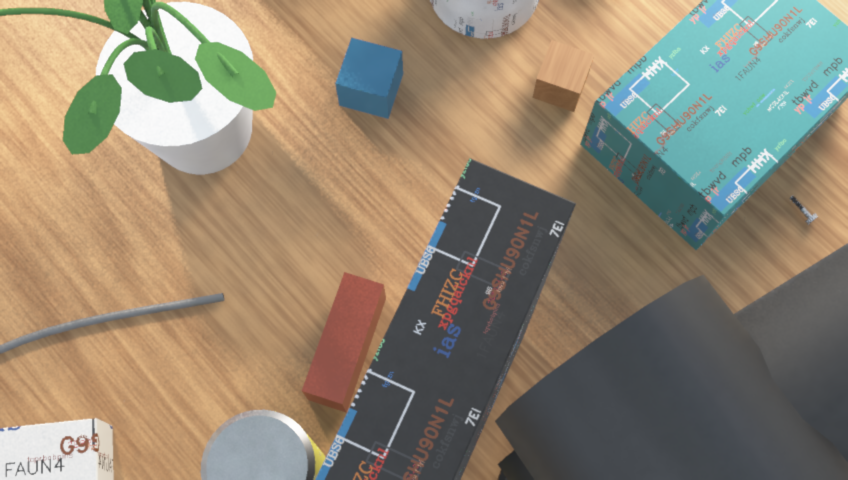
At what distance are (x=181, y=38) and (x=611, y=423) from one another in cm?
50.6

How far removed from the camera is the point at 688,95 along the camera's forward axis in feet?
2.428

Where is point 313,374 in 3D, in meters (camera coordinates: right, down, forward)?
(-0.073, 0.089, 0.725)

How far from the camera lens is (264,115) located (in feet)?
2.700

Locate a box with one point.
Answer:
(720, 107)

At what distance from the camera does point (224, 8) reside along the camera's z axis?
0.850 m

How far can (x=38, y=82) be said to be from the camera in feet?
2.729

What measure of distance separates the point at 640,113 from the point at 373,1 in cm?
23.9

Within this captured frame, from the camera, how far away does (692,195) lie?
28.68 inches

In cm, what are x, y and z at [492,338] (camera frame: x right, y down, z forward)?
(3.0, 4.3, 48.3)

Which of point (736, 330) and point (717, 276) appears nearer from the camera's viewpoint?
point (736, 330)

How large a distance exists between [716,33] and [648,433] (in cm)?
49.8

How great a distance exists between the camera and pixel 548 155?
0.812 metres

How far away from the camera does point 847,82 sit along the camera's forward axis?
743 mm

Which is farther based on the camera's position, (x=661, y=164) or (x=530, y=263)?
(x=661, y=164)

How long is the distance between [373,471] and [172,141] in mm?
330

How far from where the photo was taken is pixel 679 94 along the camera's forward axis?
29.15 inches
